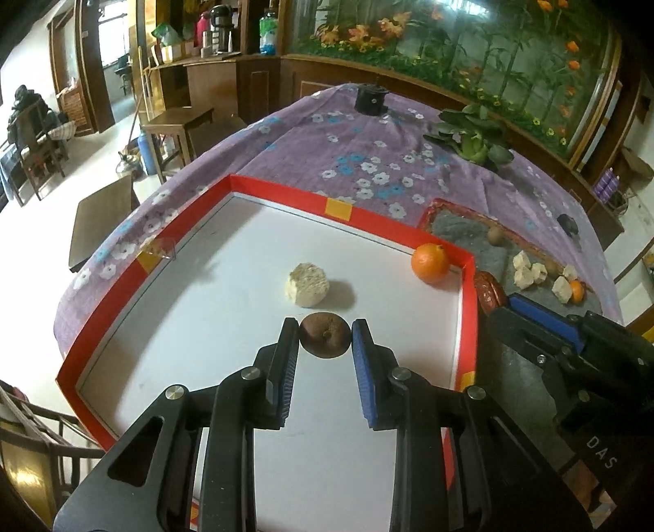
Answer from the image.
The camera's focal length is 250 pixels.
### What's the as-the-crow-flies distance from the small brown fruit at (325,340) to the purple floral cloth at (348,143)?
33.7 cm.

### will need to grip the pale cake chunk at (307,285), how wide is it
3.0 cm.

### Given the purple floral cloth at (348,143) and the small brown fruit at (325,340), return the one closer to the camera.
The small brown fruit.

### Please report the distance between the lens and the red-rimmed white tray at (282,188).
23.5 cm.

